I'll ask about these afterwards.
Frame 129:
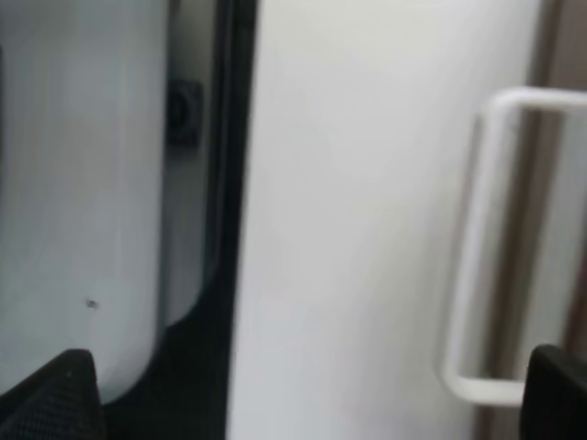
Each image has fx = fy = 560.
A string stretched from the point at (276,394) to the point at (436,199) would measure 115 millimetres.
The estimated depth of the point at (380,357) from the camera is 254 millimetres.
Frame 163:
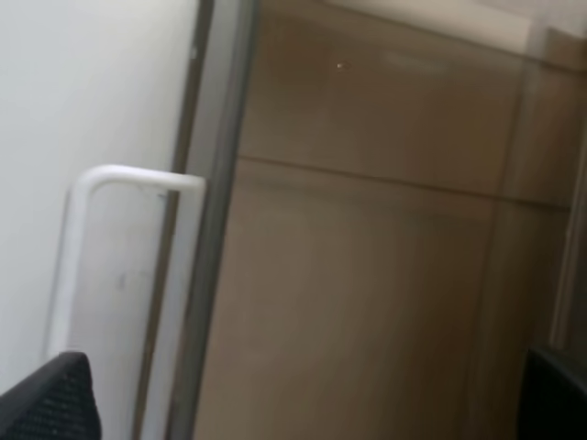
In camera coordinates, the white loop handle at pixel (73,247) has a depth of 216 millimetres.
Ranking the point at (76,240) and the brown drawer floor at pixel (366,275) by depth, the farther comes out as the brown drawer floor at pixel (366,275).
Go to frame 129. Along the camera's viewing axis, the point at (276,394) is 260 millimetres out.
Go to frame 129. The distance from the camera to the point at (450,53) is 226 millimetres.
